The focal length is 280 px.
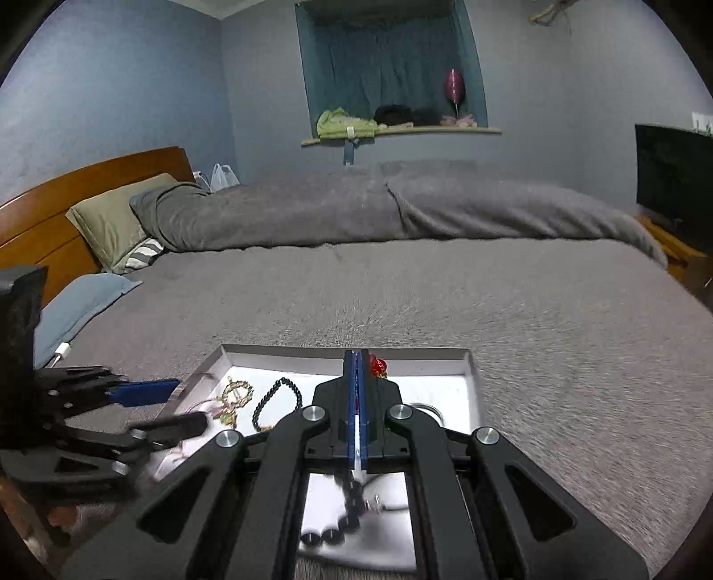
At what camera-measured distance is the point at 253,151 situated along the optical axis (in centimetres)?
207.7

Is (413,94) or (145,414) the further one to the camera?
(413,94)

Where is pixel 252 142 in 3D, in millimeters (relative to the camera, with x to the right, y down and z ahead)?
(-889, -1325, 2037)

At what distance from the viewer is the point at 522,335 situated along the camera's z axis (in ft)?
0.932

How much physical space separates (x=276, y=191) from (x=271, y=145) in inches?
54.95

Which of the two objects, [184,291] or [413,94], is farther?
[413,94]

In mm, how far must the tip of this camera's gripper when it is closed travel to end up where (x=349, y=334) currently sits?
223

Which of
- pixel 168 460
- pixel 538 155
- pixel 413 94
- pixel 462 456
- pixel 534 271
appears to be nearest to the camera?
pixel 462 456

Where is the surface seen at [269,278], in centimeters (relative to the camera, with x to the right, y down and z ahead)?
(-17.4, -3.0, 55.8)

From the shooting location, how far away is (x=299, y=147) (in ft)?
6.658

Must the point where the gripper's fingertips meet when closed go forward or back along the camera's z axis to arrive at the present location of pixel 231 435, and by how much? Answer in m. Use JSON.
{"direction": "back", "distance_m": 0.062}

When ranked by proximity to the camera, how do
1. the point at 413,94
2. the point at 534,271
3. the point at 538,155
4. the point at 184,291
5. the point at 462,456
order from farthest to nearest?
1. the point at 413,94
2. the point at 538,155
3. the point at 184,291
4. the point at 534,271
5. the point at 462,456

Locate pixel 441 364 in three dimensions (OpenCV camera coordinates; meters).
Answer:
(0.085, 0.069, 0.250)

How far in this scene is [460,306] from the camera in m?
0.363

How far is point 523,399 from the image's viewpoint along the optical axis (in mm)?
206

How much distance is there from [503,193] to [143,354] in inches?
33.11

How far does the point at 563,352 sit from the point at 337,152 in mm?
2167

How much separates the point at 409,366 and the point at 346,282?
0.848 ft

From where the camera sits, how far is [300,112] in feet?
6.149

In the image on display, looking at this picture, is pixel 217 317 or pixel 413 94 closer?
pixel 217 317

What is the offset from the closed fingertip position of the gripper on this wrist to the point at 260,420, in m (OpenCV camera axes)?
(-0.094, 0.091, 0.114)

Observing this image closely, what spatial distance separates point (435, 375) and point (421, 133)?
2115 millimetres

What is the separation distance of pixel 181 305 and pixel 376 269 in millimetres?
423

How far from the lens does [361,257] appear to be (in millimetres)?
579

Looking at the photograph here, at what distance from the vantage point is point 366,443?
0.239ft

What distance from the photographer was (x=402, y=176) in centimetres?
97.5

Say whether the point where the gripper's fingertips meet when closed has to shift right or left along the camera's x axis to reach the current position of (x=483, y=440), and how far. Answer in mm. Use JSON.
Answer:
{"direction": "right", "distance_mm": 36}
